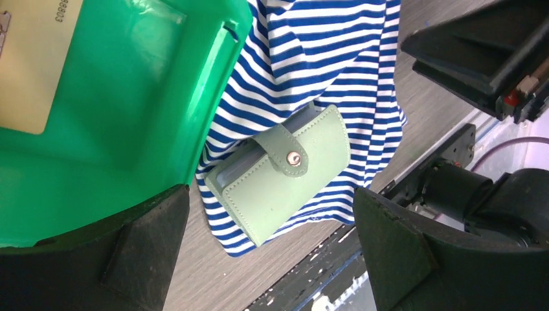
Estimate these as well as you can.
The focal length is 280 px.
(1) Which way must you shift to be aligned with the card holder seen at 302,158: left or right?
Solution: Right
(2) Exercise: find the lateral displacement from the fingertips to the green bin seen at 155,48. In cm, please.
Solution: Left by 6.4cm
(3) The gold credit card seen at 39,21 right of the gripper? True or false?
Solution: False
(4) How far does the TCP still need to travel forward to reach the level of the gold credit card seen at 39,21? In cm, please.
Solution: Around 4.5cm
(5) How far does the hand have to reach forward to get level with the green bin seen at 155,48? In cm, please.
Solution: Around 6.4cm
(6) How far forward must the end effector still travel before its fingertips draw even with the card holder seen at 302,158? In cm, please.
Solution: Around 3.9cm
